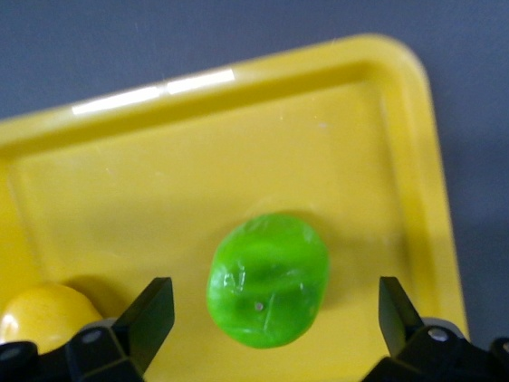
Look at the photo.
Q: If the potato at x=44, y=314 were turned to face the apple at x=267, y=280, would it be facing to the right or left in the photo? Return JSON.
A: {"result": "right"}
Q: Rotate the picture so its left edge becomes the top. Is the potato at x=44, y=314 now above or below the apple at x=267, y=280? Return JSON.
A: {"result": "above"}
